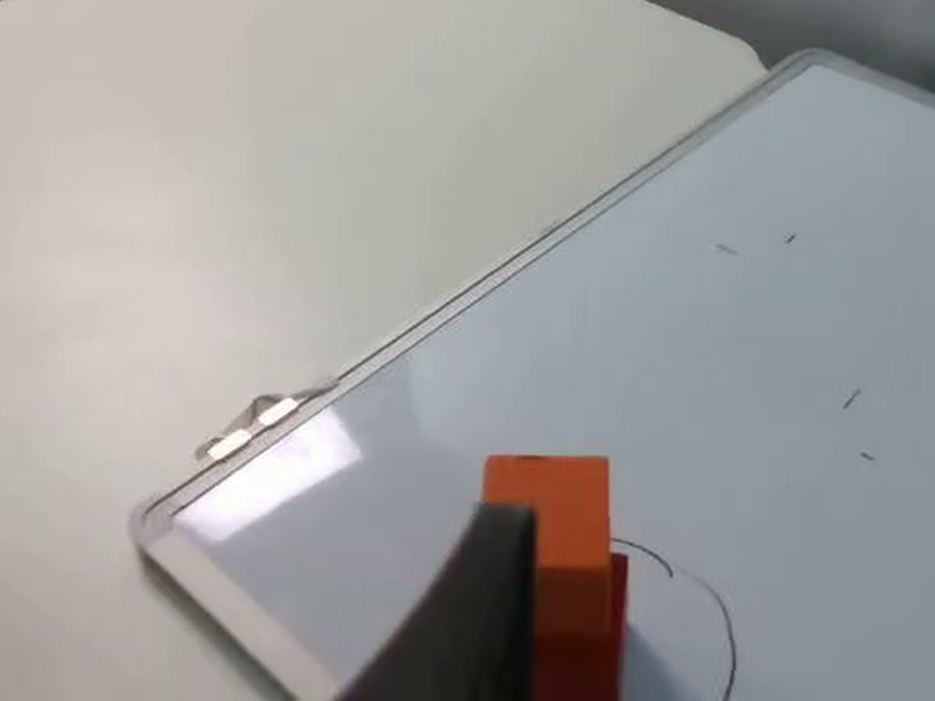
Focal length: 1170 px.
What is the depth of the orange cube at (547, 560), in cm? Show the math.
Physical size ~ 6.5 cm
Edges: (547, 458), (547, 634)
Apparent size = 634 - 458 = 176 px
Depth = focal length * physical size / apparent size = 1170 * 6.5 / 176 = 43.2 cm
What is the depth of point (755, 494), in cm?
57.0
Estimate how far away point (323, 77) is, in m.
0.868
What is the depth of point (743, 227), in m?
0.729
